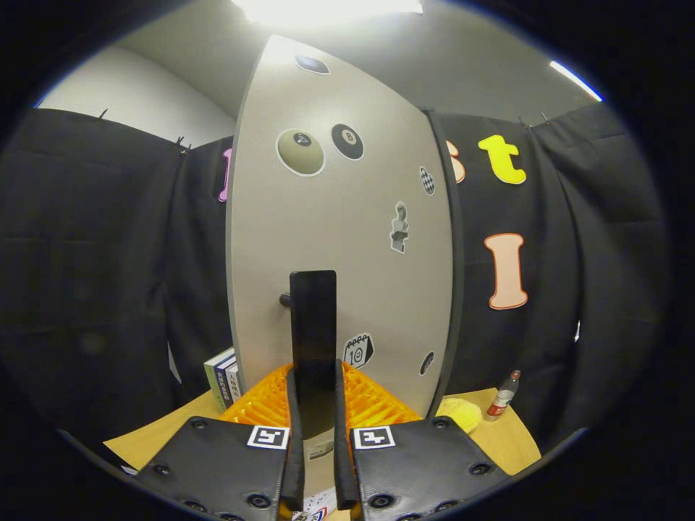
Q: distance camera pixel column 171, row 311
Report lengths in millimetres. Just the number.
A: 837
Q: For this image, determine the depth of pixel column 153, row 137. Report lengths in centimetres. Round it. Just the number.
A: 81
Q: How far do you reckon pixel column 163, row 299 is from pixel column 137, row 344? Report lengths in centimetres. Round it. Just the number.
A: 28
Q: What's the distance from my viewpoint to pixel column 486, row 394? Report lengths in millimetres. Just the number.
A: 544
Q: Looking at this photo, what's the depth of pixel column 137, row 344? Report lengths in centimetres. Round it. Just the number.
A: 65
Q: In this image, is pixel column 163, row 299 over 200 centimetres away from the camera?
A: No.
